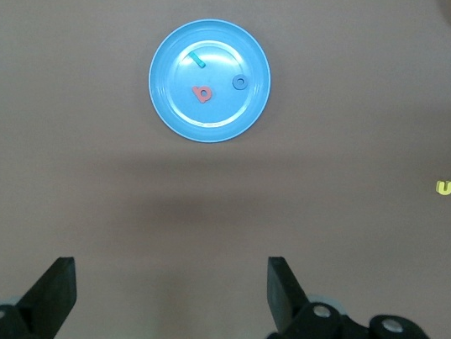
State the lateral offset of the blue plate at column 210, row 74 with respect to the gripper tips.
0.038 m right
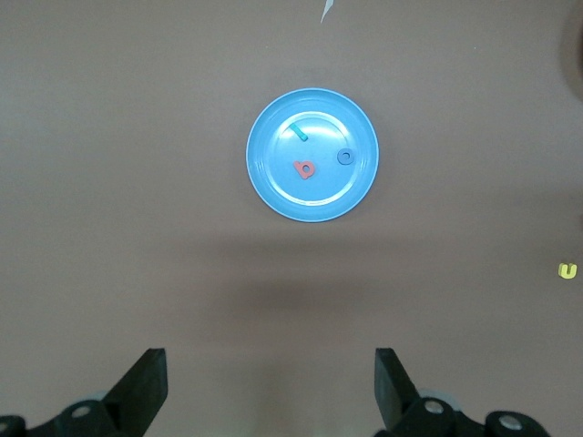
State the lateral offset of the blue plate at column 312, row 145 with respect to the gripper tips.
0.038 m right
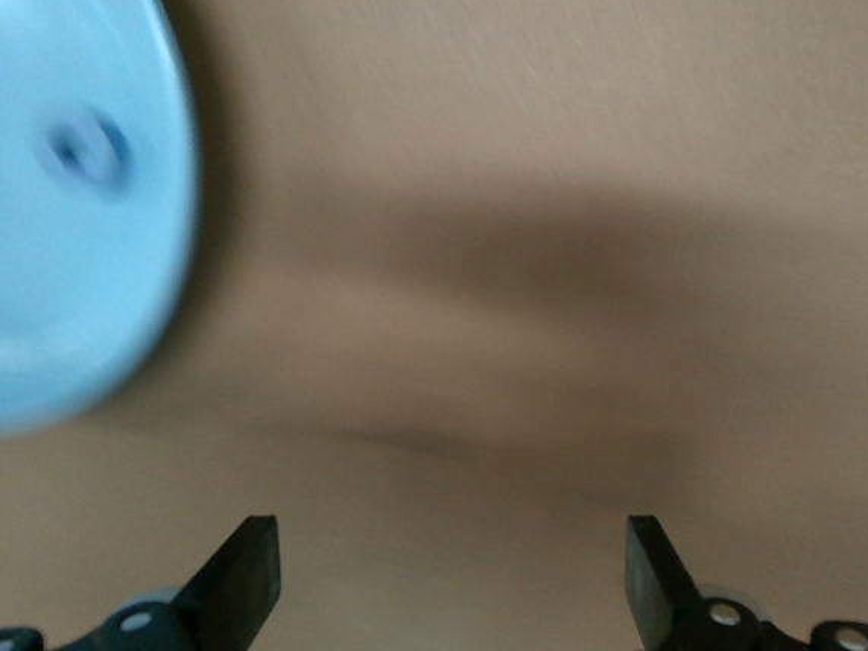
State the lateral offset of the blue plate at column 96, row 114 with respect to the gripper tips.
0.111 m left
